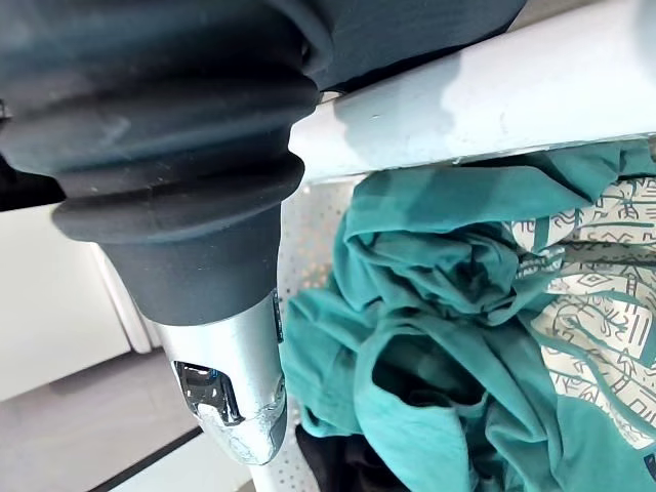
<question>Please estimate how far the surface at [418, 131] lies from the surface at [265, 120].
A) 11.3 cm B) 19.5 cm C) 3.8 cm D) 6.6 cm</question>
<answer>D)</answer>
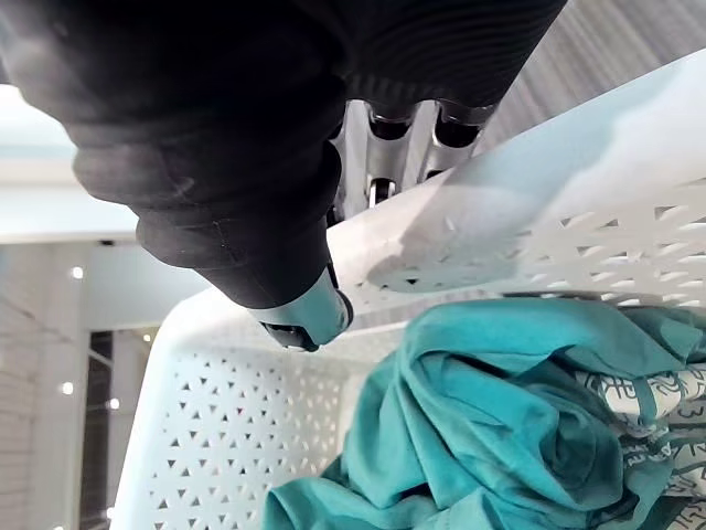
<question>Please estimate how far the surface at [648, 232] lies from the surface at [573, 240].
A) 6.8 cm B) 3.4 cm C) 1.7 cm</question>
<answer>C)</answer>
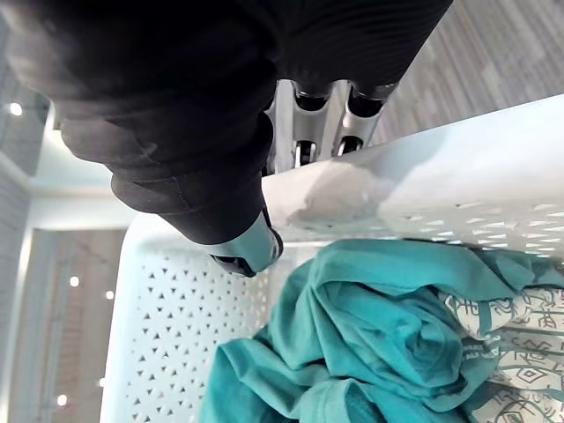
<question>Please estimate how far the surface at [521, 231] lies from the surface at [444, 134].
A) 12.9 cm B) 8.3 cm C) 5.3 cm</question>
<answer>C)</answer>
